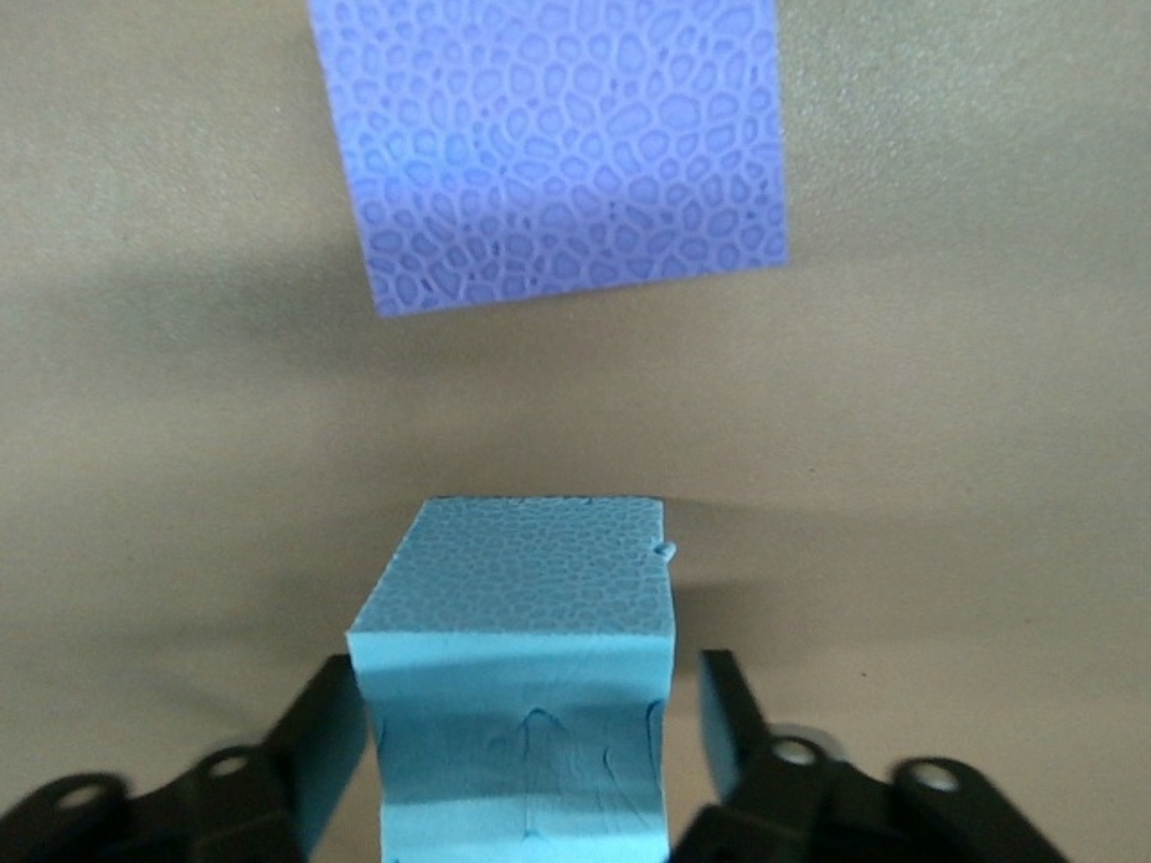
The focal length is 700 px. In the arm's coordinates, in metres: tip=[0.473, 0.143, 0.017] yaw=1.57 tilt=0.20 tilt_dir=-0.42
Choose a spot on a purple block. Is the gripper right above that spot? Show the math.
Purple block: at (560, 144)
Where the gripper would land: (534, 687)
Error right in the image ~ 0.009 m
Error up in the image ~ 0.118 m
Image right, in the arm's axes = (cos(yaw), sin(yaw)) = (cos(1.57), sin(1.57)) = (0.001, 1.000)
Image up, in the arm's axes = (-sin(yaw), cos(yaw)) = (-1.000, 0.001)
Move = error right * image right + error up * image up = 0.009 * (0.001, 1.000) + 0.118 * (-1.000, 0.001) = (-0.118, 0.009) m
New position = tip + move = (0.473, 0.143) + (-0.118, 0.009) = (0.355, 0.152) m
Length of the move = sqrt((-0.118)**2 + 0.009**2) = 0.118 m
Lined up (within 0.02 m)? 0.118 >= 0.02, so no
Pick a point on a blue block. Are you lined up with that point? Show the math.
Blue block: at (513, 702)
Where the gripper would land: (534, 687)
Error right in the image ~ 0.003 m
Error up in the image ~ 0.026 m, after correcting for the viewing angle (in raw pixels, the point is below the landing spot)
Image right, in the arm's axes = (cos(yaw), sin(yaw)) = (cos(1.57), sin(1.57)) = (0.001, 1.000)
Image up, in the arm's axes = (-sin(yaw), cos(yaw)) = (-1.000, 0.001)
Move = error right * image right + error up * image up = 0.003 * (0.001, 1.000) + 0.026 * (-1.000, 0.001) = (-0.026, 0.003) m
New position = tip + move = (0.473, 0.143) + (-0.026, 0.003) = (0.447, 0.146) m
Length of the move = sqrt((-0.026)**2 + 0.003**2) = 0.026 m
Lined up (within 0.02 m)? 0.026 >= 0.02, so no
